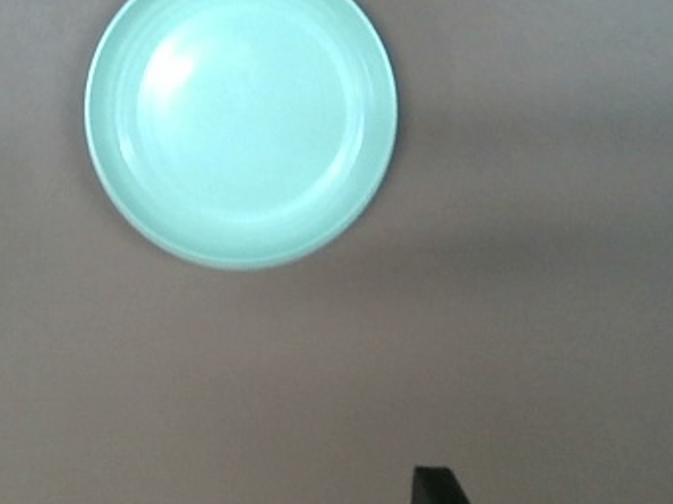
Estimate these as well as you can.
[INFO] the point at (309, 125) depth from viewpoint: 50.6 cm.
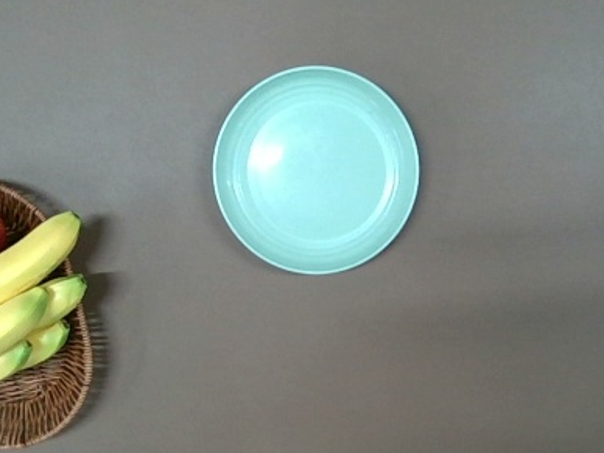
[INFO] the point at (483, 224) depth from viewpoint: 61.1 cm.
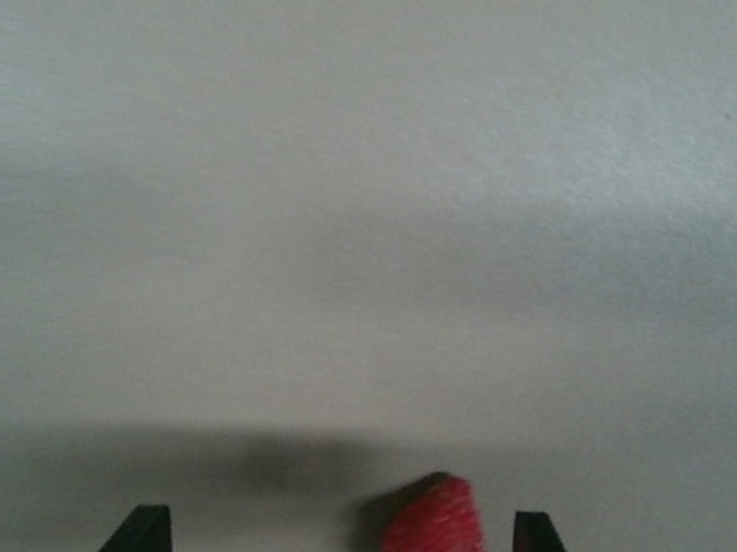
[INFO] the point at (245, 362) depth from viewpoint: 20.2 cm.
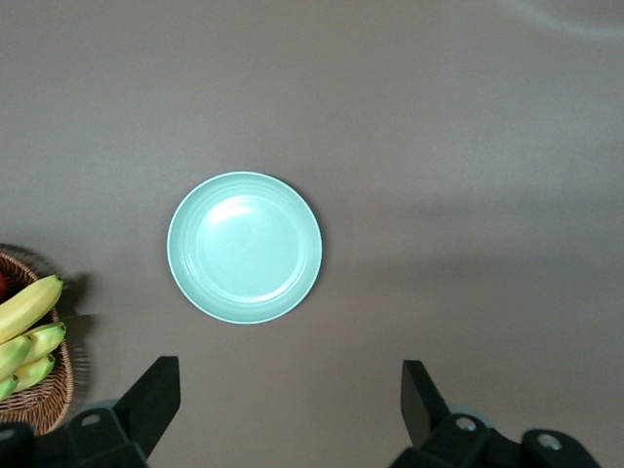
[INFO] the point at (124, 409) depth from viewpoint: 11.4 cm.
